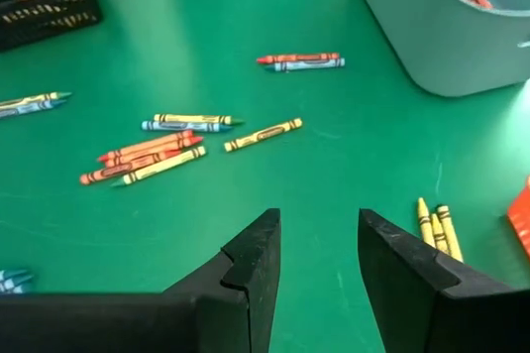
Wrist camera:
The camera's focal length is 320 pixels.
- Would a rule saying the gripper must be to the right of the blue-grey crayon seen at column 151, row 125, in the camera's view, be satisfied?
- yes
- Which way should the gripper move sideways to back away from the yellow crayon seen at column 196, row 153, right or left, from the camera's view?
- right
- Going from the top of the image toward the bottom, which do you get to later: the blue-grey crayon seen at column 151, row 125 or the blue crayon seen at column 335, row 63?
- the blue-grey crayon
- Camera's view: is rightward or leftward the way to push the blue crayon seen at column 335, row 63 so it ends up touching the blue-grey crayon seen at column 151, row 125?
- leftward
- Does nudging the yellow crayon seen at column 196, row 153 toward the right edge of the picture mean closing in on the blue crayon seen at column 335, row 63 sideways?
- yes
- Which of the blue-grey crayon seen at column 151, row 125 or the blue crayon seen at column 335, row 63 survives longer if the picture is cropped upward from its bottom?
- the blue crayon
